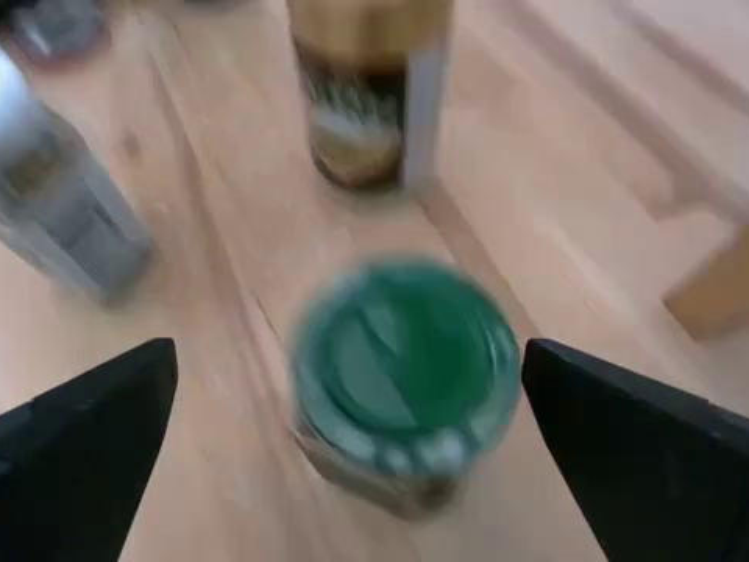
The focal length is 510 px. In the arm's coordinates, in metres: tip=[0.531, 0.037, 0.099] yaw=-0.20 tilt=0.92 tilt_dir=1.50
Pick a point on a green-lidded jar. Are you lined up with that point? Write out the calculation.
Green-lidded jar: pixel (403, 367)
Where the gripper would land, going straight down: (354, 364)
Gap right in the image ≈ 0.010 m
Gap up in the image ≈ -0.005 m
Image right, in the arm's axes = (cos(yaw), sin(yaw)) = (cos(-0.20), sin(-0.20)) = (0.980, -0.199)
Image up, in the arm's axes = (-sin(yaw), cos(yaw)) = (0.199, 0.980)
Move = gap right · image right + gap up · image up = 0.010 · (0.980, -0.199) + (-0.005) · (0.199, 0.980) = (0.009, -0.007) m
Goal = tip + move = (0.531, 0.037) + (0.009, -0.007) = (0.540, 0.030) m
Length of the move = √(0.009² + (-0.007)²) = 0.011 m
Lined up (within 0.02 m)? 0.011 < 0.02, so yes
